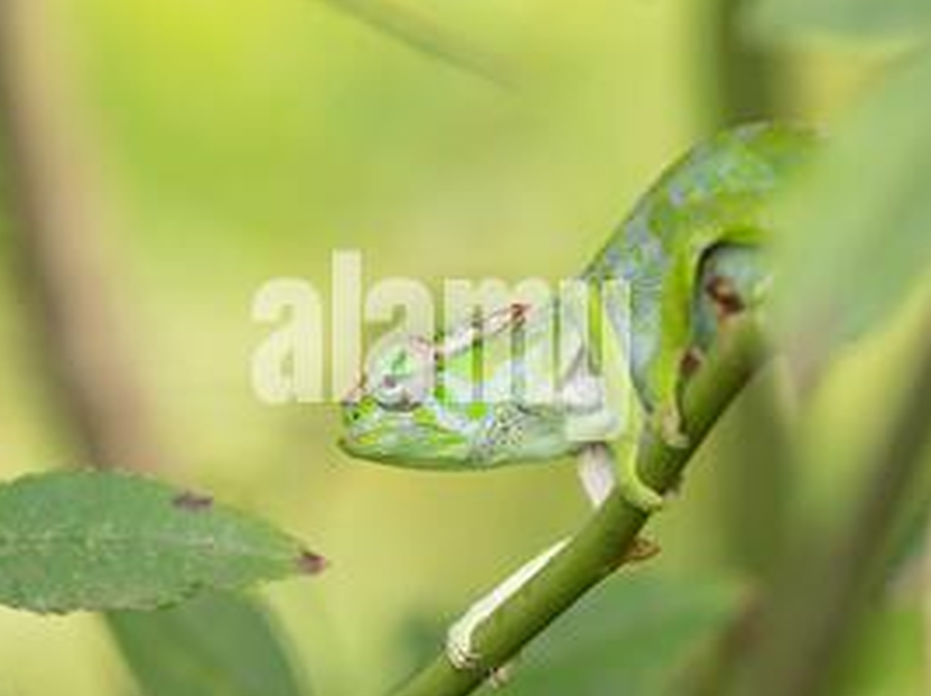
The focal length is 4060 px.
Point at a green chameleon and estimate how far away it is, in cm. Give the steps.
Location: (586, 341)
Edge pixels: (411, 466), (810, 145)
Size in the image = √((810 - 411)² + (466 - 145)²) = 512 px
True size ≈ 6.2 cm
Depth = focal length × true size / size in the image = 4060 × 6.2 / 512 = 49.2 cm
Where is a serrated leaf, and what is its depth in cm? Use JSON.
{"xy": [99, 543], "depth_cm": 45.0}
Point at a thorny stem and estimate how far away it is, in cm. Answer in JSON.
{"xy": [498, 627], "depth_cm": 43.3}
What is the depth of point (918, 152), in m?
0.355
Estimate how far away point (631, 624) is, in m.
0.547
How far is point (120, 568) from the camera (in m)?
0.448
